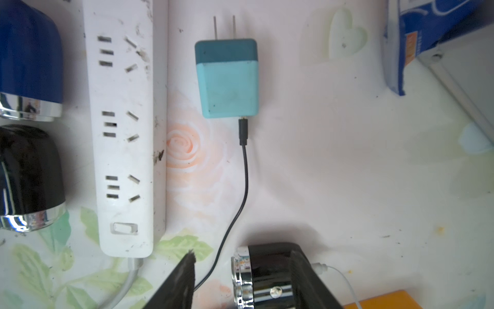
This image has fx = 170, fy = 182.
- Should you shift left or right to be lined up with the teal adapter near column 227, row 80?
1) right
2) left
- 2
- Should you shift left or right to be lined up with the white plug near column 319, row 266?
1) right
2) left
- 1
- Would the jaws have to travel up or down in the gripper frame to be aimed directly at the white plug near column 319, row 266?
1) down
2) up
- 1
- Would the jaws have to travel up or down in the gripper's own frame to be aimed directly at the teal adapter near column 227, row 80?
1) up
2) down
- 1
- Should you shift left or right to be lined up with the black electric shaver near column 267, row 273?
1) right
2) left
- 1
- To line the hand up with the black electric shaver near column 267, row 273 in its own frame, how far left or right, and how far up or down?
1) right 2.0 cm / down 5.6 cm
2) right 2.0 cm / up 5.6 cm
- 1
